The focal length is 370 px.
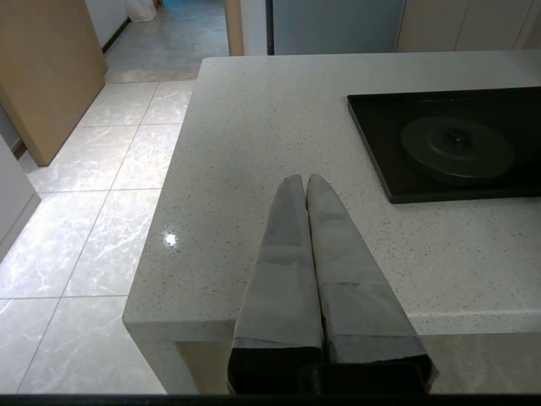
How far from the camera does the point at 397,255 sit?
377 mm

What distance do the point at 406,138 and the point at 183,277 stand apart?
0.343m

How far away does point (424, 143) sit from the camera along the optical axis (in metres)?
0.486

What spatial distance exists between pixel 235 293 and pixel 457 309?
20.4 cm

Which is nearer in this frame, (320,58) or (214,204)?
(214,204)

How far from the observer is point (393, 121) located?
552mm

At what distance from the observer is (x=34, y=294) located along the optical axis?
124.1 centimetres

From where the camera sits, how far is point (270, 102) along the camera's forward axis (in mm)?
619

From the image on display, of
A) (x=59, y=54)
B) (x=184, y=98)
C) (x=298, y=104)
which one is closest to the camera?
(x=298, y=104)

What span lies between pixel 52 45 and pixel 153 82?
0.711m

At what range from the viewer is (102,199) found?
5.305 feet

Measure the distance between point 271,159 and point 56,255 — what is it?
1212 mm

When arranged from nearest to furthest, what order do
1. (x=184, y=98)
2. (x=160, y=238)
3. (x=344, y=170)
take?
(x=160, y=238)
(x=344, y=170)
(x=184, y=98)

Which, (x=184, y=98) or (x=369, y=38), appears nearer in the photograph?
(x=369, y=38)

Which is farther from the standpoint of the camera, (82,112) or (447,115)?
(82,112)

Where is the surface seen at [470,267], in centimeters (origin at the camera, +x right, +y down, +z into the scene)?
(20.0, 6.4, 36.3)

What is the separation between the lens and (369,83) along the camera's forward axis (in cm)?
66.2

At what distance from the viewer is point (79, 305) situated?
1.218 m

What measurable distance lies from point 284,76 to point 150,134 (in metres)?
1.527

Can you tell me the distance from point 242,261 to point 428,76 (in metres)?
0.527

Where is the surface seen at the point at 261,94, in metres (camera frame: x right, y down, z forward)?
(-0.015, -0.190, 0.644)

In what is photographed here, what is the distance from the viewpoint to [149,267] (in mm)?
370

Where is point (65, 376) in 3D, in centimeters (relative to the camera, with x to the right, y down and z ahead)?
(-59.3, 50.1, 104.3)
